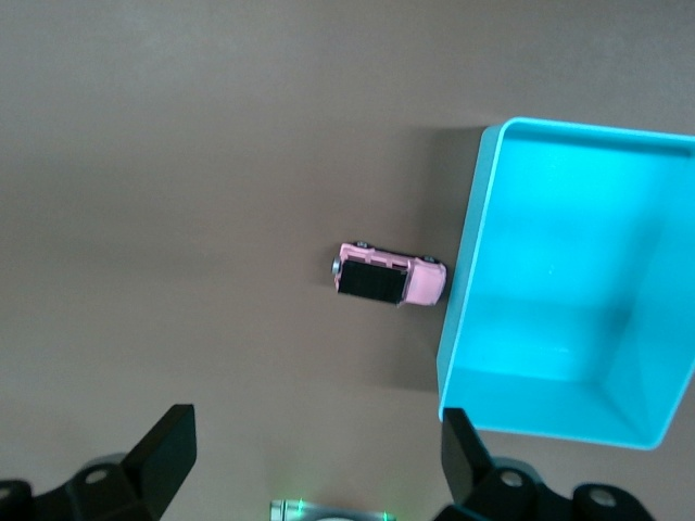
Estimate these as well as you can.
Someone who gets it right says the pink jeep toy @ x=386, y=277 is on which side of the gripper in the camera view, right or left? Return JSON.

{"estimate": "right"}

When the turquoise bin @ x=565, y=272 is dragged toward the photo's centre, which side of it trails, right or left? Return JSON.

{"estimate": "right"}

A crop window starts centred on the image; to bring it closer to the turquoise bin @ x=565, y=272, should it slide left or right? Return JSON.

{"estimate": "right"}

